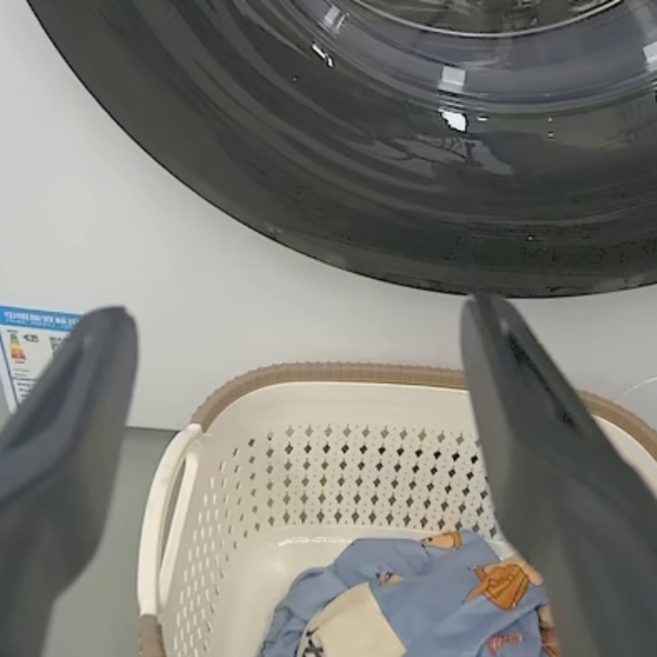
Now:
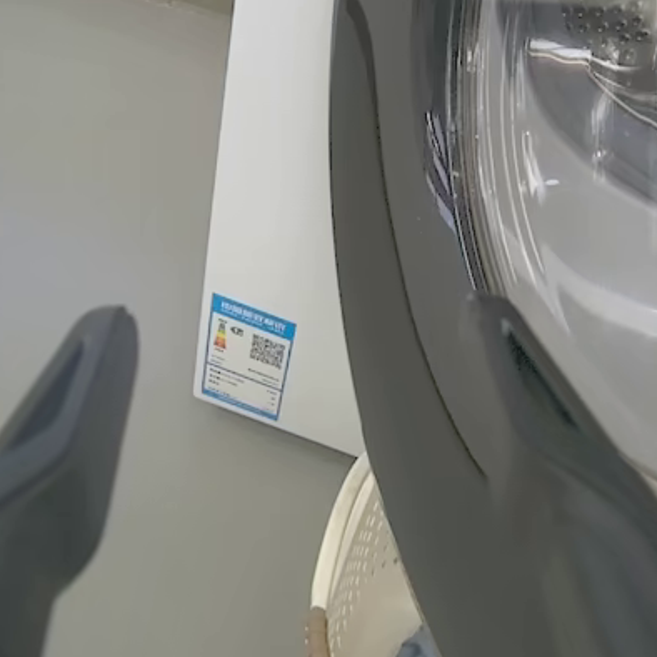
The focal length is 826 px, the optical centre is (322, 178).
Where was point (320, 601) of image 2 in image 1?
[149, 607]
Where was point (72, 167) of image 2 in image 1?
out of view
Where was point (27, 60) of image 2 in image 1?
out of view
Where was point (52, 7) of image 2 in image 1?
out of view
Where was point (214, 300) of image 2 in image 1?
out of view
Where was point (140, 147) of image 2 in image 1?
out of view
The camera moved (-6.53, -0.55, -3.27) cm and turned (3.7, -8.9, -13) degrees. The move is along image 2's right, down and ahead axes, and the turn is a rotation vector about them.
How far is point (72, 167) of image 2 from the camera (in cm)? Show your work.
In image 1: out of view, so can't triangulate
Depth: about 85.0 cm
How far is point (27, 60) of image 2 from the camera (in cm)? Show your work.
In image 1: out of view, so can't triangulate
Depth: about 100.6 cm
